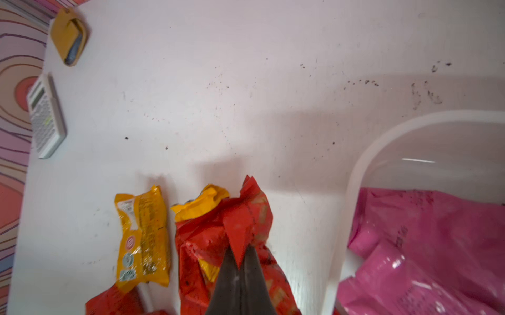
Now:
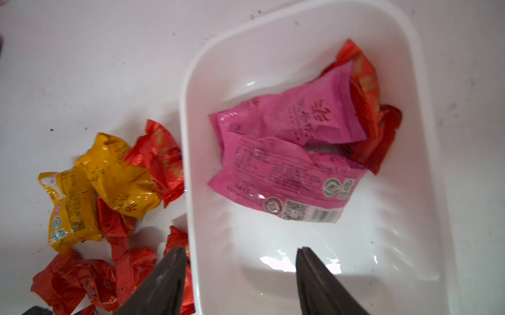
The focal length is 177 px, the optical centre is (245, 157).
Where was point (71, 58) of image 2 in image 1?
[161, 66]
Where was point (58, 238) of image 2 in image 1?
[127, 278]
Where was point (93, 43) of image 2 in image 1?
[191, 55]
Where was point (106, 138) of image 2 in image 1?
[214, 192]
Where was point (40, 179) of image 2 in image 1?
[116, 203]
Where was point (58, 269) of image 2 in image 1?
[116, 307]
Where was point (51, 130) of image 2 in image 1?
[126, 138]
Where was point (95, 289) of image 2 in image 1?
out of view
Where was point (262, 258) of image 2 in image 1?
out of view
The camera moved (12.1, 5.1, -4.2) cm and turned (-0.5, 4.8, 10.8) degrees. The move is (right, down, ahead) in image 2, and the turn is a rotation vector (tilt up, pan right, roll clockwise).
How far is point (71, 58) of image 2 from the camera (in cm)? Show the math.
Same point in image 1: (161, 66)
Lens distortion: small, but non-square pixels can throw off triangulation
Estimated depth ≈ 29.5 cm
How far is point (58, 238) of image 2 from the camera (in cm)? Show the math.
Same point in image 1: (127, 278)
Lens distortion: small, but non-square pixels can throw off triangulation
Estimated depth ≈ 23.1 cm
